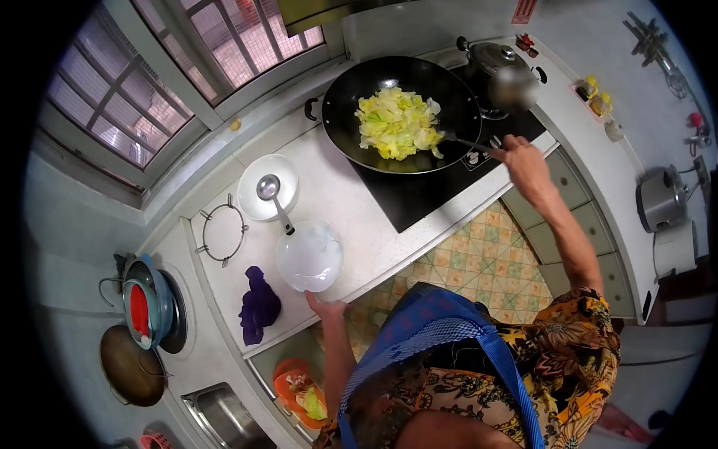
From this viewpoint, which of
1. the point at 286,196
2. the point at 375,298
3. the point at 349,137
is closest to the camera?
the point at 349,137

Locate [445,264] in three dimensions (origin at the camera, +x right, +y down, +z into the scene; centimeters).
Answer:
(42.9, 25.3, 134.8)

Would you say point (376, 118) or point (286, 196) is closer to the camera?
point (376, 118)

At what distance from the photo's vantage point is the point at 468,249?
4.427ft

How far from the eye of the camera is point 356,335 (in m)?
1.30

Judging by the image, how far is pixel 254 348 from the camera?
0.57m

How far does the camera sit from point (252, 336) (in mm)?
578

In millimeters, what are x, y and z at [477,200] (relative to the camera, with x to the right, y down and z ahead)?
(312, -68, 655)

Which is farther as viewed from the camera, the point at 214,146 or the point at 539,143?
the point at 539,143

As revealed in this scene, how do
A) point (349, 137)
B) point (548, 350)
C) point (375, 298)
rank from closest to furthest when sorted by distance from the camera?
point (548, 350) < point (349, 137) < point (375, 298)

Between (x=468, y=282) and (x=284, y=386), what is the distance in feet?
3.74

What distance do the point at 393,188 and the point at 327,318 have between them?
57.9 cm

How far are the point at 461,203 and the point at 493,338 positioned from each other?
49.8cm

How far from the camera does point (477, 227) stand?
4.551 feet

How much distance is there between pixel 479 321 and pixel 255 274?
2.045 ft

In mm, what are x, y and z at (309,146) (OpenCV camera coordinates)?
(-223, -259, 728)

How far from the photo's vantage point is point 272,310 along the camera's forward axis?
59.7cm

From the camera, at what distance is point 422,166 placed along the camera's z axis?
628 millimetres

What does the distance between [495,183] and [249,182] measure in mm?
787

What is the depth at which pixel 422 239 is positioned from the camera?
2.096 ft

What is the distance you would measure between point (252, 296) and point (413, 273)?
37.26 inches

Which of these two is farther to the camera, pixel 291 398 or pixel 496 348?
pixel 291 398

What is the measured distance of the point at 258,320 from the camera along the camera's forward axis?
581mm
